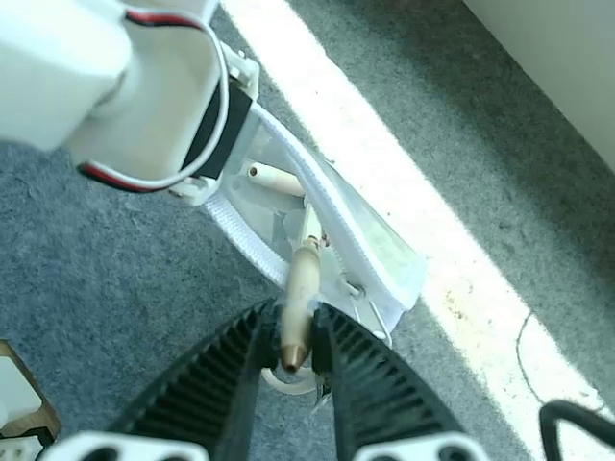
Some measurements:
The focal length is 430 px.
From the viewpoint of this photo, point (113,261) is 32.3 centimeters away.
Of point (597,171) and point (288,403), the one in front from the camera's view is point (288,403).
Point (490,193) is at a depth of 39.8 centimeters.
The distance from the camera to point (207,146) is 11.9 centimeters.
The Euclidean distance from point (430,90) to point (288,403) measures 31.1 centimeters.
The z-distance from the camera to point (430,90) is 42.2 centimeters.
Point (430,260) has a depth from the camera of 36.7 centimeters.
